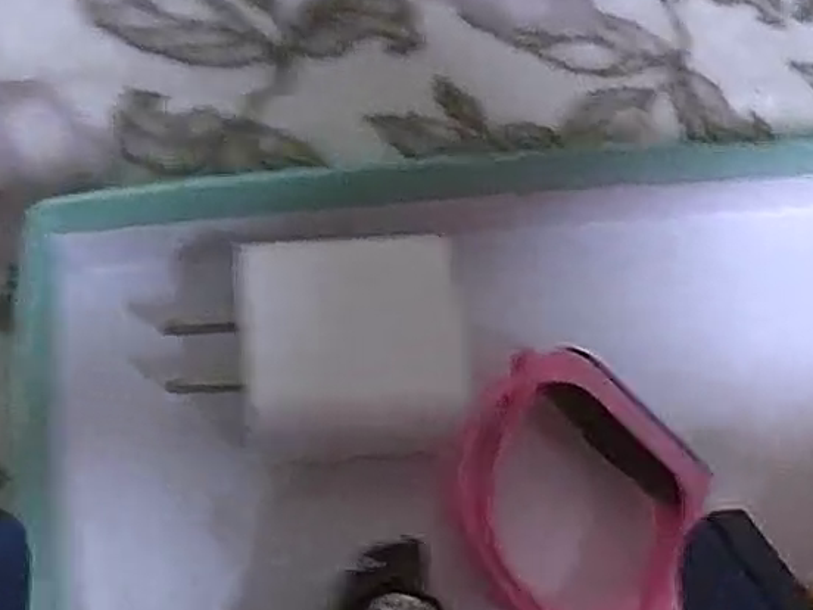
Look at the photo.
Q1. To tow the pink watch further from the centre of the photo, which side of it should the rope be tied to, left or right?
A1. right

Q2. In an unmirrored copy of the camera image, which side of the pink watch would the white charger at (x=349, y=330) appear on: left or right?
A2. left

